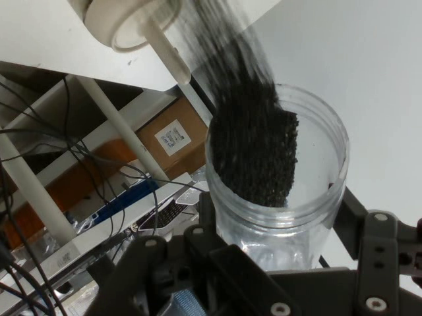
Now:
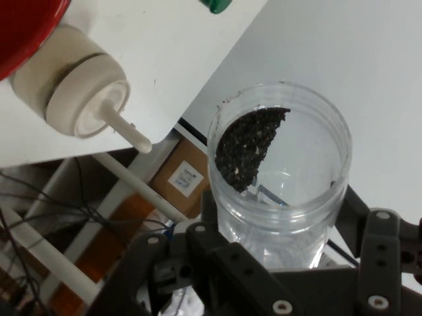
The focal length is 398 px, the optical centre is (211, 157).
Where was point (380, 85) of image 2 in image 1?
[393, 97]
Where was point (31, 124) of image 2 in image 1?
[56, 23]
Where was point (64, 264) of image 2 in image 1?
[35, 186]
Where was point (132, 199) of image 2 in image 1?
[115, 143]
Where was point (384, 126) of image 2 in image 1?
[384, 139]
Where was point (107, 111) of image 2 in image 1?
[152, 26]
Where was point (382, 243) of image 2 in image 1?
on the gripper
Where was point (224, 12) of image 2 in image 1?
out of view
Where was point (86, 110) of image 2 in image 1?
[132, 19]
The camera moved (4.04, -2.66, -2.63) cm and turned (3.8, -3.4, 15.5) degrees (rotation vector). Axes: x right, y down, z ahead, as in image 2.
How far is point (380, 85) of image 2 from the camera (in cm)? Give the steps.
Same point in image 1: (393, 97)
Lens distortion: small
Without the rotation = (393, 97) rotated by (-3.8, 3.4, -15.5) degrees = (400, 72)
Shift in x = 400 - 380 = 20 px
Pixels from centre = 400 - 211 = 189 px
Depth = (focal length × move right - pixels from centre × move ahead) / shift = (398 × 4.04 - 189 × (-2.63)) / 20 = (1607.92 - (-497.07)) / 20 = 2104.99 / 20 = 105.2 cm
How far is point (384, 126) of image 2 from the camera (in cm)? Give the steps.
Same point in image 1: (384, 139)
Lens distortion: small
Without the rotation = (384, 139) rotated by (-3.8, 3.4, -15.5) degrees = (404, 115)
Shift in x = 404 - 384 = 20 px
Pixels from centre = 404 - 211 = 193 px
Depth = (focal length × move right - pixels from centre × move ahead) / shift = (398 × 4.04 - 193 × (-2.63)) / 20 = (1607.92 - (-507.59)) / 20 = 2115.51 / 20 = 105.8 cm
